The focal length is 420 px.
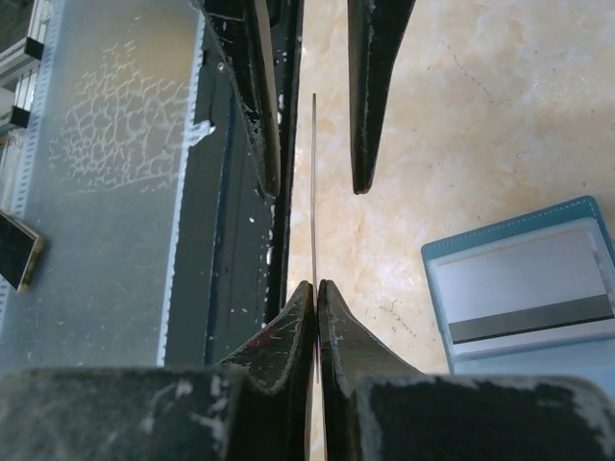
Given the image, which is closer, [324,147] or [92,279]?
[324,147]

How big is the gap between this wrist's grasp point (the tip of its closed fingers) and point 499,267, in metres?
0.141

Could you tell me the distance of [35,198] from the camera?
611 millimetres

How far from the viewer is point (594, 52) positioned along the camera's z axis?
23.9 centimetres

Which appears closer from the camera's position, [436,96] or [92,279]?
[436,96]

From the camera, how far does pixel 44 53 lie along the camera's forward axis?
69.7 centimetres

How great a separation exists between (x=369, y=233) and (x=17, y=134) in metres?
0.651

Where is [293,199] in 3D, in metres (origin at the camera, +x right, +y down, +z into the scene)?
(-0.011, -0.026, 0.351)

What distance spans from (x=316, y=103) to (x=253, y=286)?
0.166 meters

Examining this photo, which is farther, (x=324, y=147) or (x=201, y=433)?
(x=324, y=147)

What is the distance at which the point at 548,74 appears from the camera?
0.252 meters

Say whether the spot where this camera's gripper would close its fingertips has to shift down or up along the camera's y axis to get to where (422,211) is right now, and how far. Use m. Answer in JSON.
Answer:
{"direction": "up", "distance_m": 0.034}

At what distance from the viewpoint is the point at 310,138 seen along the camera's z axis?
35.3 cm

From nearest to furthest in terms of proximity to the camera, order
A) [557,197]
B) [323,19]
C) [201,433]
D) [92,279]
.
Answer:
1. [201,433]
2. [557,197]
3. [323,19]
4. [92,279]

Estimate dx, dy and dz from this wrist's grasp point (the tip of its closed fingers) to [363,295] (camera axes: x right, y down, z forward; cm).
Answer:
(3.7, 2.5, 14.8)

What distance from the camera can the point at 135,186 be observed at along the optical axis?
0.473 metres

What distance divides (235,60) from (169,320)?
1.112 feet

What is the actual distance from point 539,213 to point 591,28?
0.394 feet

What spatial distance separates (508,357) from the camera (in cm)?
22.7

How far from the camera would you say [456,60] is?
289mm

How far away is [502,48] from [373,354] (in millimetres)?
267

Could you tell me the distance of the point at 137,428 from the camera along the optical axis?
3.1cm

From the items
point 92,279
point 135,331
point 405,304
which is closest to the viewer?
point 405,304

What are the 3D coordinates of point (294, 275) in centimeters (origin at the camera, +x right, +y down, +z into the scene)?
(-1.0, 3.6, 33.5)

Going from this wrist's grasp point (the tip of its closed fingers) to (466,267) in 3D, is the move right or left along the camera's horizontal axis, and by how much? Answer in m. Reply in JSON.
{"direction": "right", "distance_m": 0.093}

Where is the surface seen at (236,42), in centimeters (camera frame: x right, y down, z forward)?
(-1.8, -4.7, 10.5)

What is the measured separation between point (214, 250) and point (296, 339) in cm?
30.4
